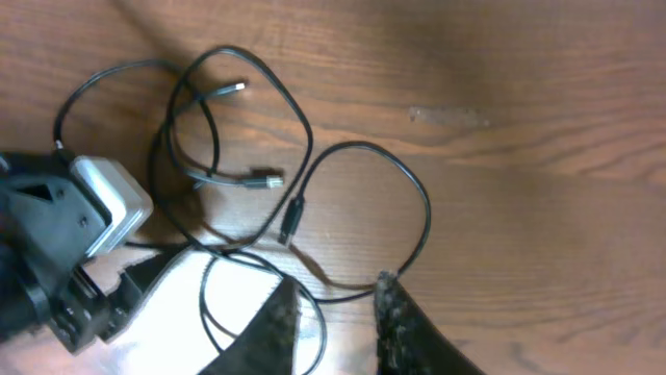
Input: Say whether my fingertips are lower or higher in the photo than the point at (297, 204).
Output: lower
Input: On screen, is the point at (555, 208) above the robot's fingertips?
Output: yes
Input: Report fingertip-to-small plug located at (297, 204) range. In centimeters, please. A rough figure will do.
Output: 23
